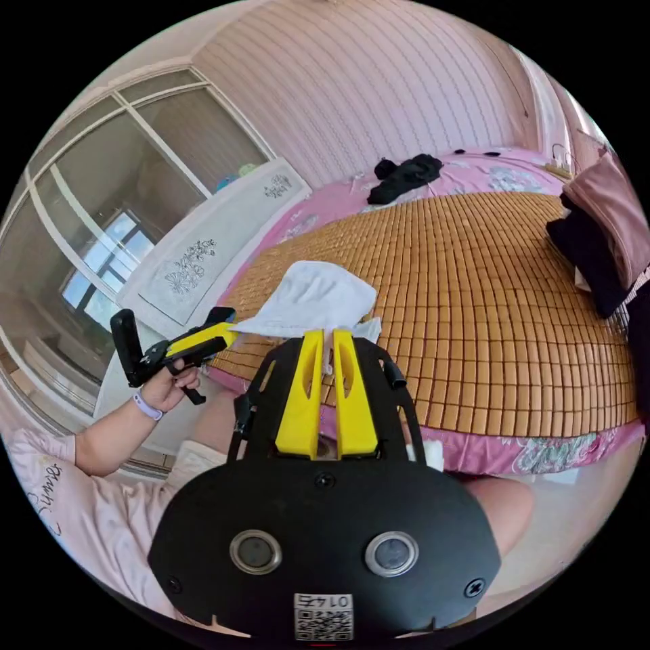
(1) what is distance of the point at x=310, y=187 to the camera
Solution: 59.9 inches
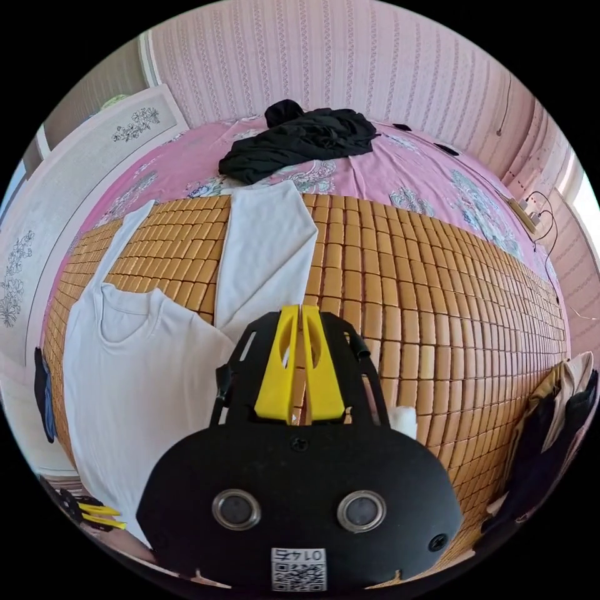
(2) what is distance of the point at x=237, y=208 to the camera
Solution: 9.8 inches
